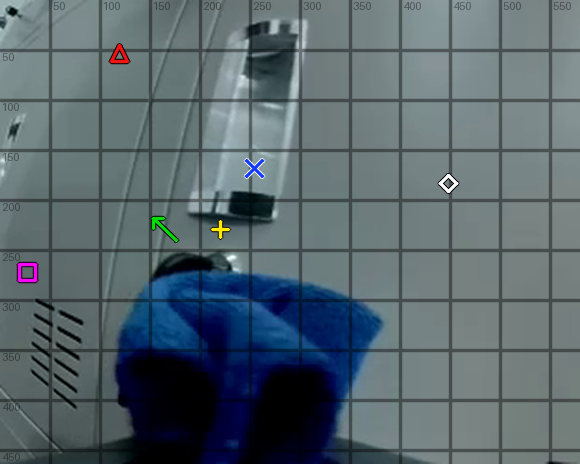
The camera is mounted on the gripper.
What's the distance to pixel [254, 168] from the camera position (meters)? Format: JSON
{"answer_m": 0.120}
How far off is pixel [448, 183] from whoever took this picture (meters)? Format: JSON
{"answer_m": 0.099}
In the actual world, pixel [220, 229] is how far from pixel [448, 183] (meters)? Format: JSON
{"answer_m": 0.089}
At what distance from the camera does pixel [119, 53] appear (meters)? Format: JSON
{"answer_m": 0.176}
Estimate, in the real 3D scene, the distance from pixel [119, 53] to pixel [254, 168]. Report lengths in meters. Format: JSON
{"answer_m": 0.163}
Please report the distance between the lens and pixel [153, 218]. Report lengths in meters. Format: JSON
{"answer_m": 0.131}
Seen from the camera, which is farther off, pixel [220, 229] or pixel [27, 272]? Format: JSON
{"answer": "pixel [27, 272]"}
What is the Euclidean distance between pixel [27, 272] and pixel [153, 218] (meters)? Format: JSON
{"answer_m": 0.138}
